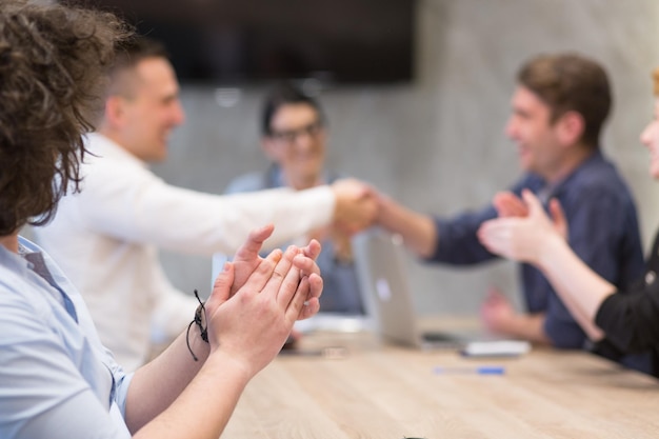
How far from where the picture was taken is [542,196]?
310 cm

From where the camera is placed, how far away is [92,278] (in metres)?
2.50

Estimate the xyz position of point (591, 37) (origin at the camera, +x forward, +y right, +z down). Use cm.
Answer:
(359, 93, -65)

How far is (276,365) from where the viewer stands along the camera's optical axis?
250 centimetres

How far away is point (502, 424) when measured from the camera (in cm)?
180

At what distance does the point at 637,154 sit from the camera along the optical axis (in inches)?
129

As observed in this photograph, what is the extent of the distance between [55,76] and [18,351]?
1.04ft

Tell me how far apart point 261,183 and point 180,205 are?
181 cm

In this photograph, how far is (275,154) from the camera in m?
4.37

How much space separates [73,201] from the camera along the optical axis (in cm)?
249

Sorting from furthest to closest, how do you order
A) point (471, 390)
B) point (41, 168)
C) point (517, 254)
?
point (517, 254) > point (471, 390) > point (41, 168)

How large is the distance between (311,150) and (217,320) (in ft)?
9.70

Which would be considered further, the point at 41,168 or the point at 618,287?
the point at 618,287

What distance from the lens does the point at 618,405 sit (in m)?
1.99

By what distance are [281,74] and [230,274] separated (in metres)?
3.68

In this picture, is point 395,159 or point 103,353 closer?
point 103,353

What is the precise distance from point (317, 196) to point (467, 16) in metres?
2.10

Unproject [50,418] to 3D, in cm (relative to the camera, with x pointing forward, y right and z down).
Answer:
(108, -30, 21)

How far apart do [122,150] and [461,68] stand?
240cm

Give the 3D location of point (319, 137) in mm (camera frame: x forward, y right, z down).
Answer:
(4312, -43, -350)

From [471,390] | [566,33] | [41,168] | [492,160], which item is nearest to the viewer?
[41,168]

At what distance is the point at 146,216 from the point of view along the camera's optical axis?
249 centimetres
